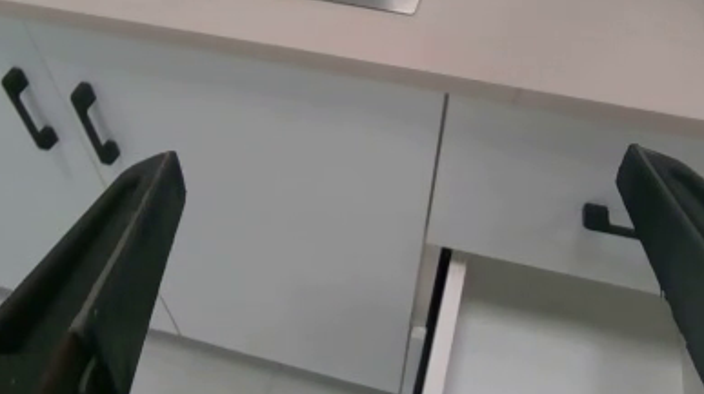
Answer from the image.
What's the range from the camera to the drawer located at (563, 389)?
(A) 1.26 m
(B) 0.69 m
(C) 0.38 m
(B) 0.69 m

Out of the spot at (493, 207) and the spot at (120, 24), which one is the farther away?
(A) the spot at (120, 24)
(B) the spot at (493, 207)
(B) the spot at (493, 207)

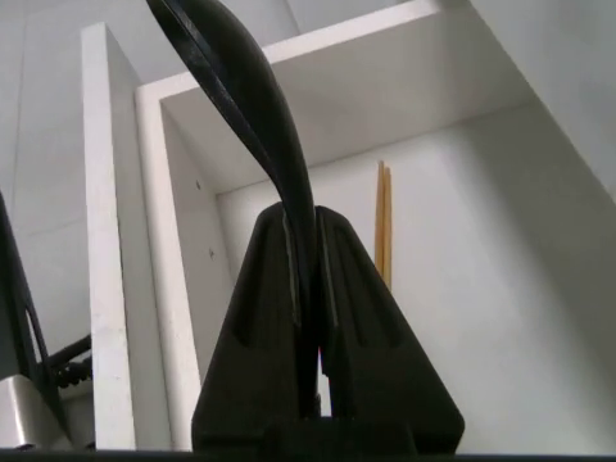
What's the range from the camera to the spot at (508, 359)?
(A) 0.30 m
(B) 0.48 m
(A) 0.30 m

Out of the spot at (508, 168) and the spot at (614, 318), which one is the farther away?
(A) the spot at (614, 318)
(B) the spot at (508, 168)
(B) the spot at (508, 168)

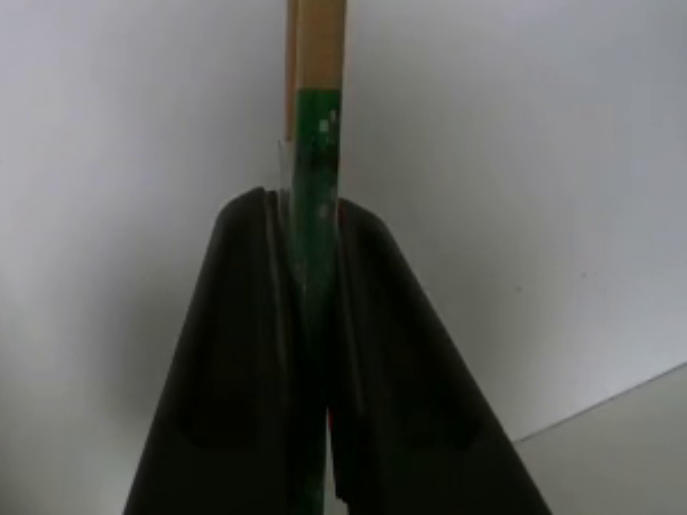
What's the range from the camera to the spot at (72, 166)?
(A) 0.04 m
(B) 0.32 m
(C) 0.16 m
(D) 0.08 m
(C) 0.16 m

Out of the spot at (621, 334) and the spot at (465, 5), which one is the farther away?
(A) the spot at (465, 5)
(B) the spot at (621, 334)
(B) the spot at (621, 334)

